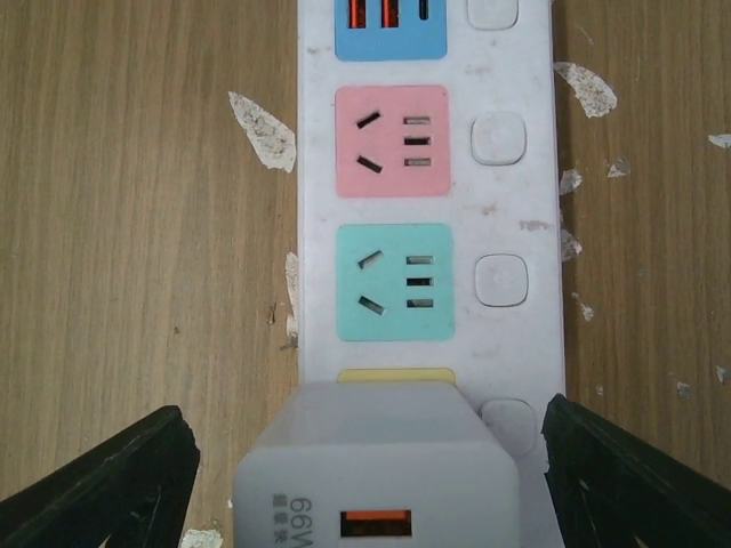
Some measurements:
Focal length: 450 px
1. In standard image coordinates, where y grows downward, which of the light blue plug block near x=394, y=291 or the socket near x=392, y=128 has the larger y value?
the light blue plug block
2. If the photo were read like a map with north at the top, which of the light blue plug block near x=394, y=291 or the socket would be further south?
the light blue plug block
